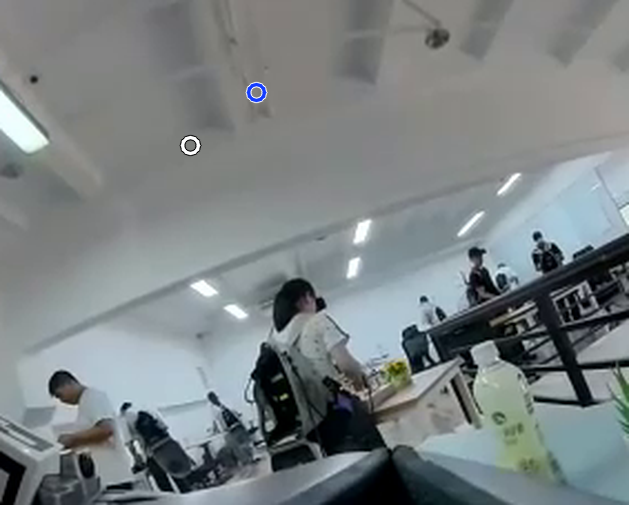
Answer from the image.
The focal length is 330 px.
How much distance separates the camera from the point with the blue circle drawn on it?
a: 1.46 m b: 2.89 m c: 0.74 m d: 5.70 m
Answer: b
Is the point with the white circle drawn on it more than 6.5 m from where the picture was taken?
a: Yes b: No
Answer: b
